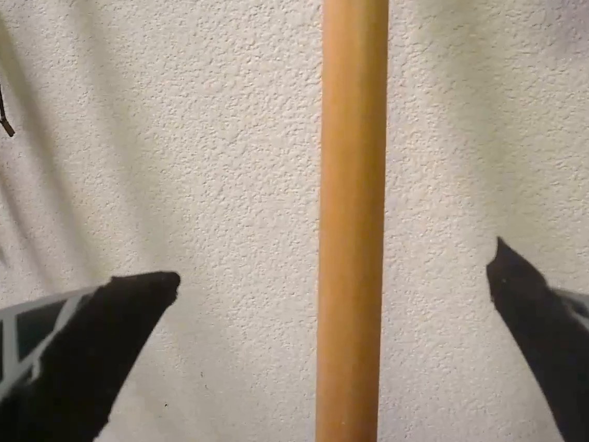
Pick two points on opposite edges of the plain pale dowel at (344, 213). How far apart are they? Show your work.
True size ~ 3.0 cm
Endpoints: (320, 213), (383, 214)
Apparent size = sqrt((383 - 320)**2 + (214 - 213)**2) = 63 px
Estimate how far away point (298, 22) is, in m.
0.309
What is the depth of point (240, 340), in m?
0.435
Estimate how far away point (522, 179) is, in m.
0.299
